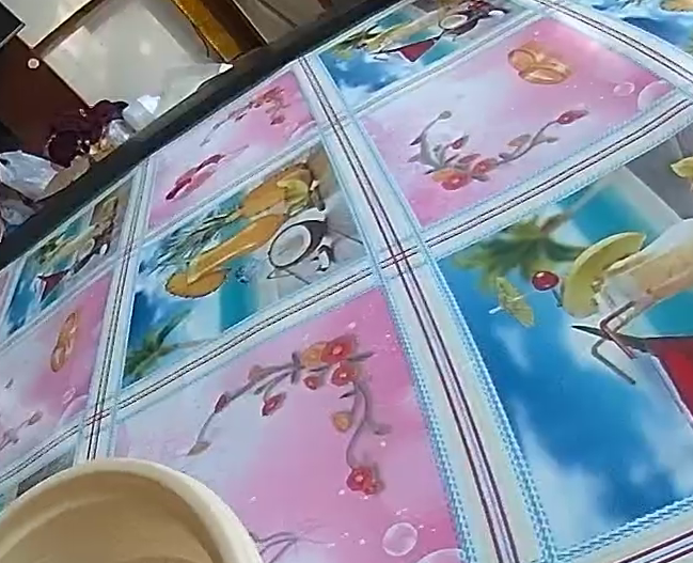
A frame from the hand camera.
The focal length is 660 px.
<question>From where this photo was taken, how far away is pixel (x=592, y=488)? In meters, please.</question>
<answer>0.150</answer>
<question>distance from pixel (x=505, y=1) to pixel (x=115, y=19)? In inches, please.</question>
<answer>83.1</answer>
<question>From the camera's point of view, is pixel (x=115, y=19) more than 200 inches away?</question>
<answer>No</answer>
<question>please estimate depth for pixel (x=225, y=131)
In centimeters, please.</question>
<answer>46.1</answer>
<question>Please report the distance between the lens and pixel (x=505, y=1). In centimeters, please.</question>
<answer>38.7</answer>
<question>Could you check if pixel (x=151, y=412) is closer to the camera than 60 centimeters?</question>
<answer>Yes</answer>
